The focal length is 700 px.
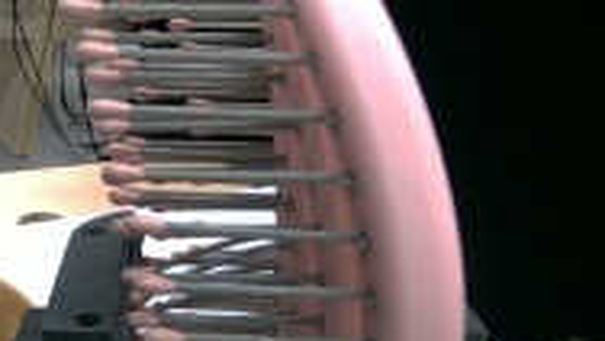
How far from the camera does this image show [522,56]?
4.243 feet

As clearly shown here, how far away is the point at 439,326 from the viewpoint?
73 mm

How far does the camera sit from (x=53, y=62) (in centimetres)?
169.7

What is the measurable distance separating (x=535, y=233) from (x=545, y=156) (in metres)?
0.134

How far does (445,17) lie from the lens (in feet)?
4.599

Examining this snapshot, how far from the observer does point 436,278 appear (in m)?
0.073

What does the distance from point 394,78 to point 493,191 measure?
1322mm

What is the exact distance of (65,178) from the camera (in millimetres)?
583

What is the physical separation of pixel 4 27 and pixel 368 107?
5.457ft

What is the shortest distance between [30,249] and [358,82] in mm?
424

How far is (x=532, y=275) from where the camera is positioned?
1.313 metres

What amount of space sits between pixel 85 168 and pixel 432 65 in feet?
3.103

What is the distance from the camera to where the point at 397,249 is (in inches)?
2.86

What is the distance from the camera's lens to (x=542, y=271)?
129.9 centimetres

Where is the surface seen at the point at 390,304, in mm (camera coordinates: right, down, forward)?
(9, 14, 73)

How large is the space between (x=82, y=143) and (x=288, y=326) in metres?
1.920

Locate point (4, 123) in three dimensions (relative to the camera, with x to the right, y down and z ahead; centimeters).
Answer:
(-78.5, -12.9, 175.9)

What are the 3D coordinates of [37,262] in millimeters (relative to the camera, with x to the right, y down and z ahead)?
(-175, 60, 439)
